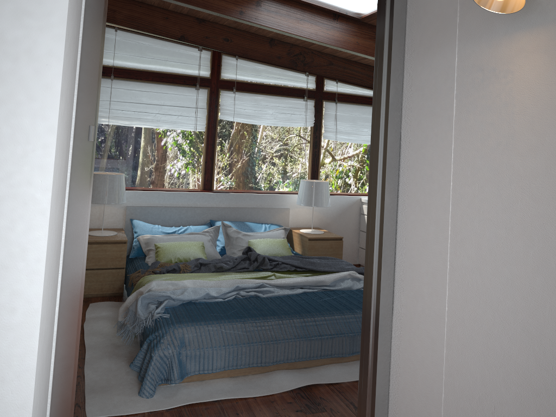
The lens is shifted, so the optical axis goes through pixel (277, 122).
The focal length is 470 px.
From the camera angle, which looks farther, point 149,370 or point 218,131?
point 218,131

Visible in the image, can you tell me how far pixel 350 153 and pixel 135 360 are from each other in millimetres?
3930

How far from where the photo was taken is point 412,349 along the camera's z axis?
1.36 metres

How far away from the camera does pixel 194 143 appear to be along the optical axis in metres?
5.43

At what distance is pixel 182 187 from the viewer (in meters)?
5.37

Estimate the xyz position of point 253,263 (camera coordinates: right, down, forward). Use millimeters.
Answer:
(-215, 1223, 4122)

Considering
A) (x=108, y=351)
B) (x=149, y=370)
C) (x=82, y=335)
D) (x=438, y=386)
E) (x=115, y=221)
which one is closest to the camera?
(x=438, y=386)

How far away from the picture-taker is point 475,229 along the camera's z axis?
1.18m

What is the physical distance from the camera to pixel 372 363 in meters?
1.45

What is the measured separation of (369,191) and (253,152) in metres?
4.20

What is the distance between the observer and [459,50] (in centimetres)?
128

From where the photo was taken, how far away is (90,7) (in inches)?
45.6

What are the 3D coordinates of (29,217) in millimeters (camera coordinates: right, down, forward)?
(-300, 115, 572)

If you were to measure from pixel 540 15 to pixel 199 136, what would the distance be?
4.66 metres

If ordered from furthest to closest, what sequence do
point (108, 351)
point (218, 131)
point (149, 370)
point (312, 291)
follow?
1. point (218, 131)
2. point (312, 291)
3. point (108, 351)
4. point (149, 370)

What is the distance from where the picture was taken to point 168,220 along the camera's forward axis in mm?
5121

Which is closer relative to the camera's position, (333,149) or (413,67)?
(413,67)

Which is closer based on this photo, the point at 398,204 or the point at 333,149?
the point at 398,204

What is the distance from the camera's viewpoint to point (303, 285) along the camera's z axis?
12.7ft

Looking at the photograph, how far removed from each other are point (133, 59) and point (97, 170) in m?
1.25

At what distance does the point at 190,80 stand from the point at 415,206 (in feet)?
14.2

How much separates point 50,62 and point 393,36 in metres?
1.13

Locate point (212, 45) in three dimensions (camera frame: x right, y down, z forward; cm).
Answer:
(-77, -91, 558)
